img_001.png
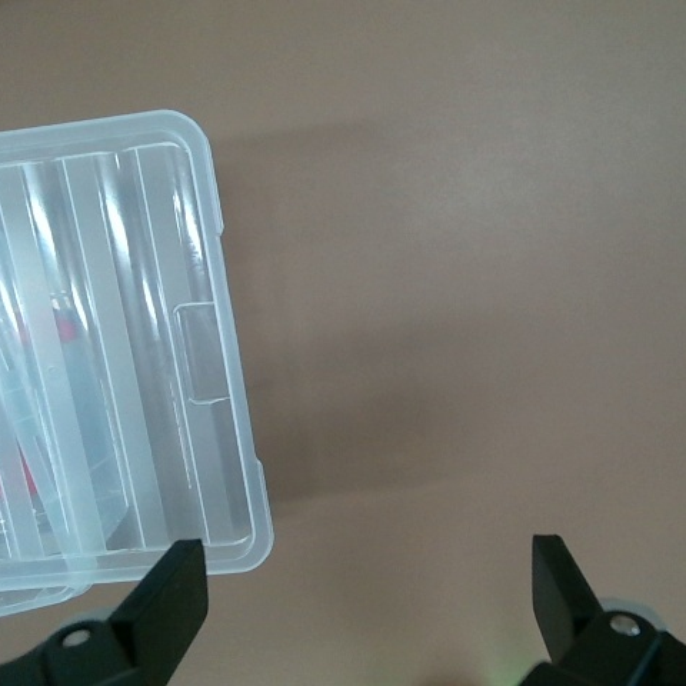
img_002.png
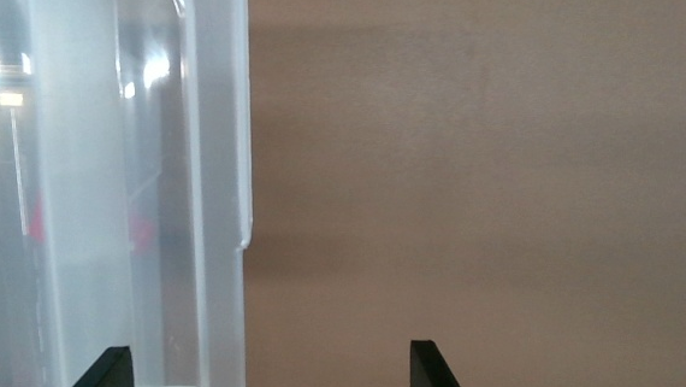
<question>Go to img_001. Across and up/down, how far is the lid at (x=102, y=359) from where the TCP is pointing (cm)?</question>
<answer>Left: 25.6 cm, up: 0.9 cm</answer>
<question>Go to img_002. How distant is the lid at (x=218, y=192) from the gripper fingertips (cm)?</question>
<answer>15.8 cm</answer>
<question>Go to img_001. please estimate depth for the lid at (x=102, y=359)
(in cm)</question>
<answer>48.7 cm</answer>
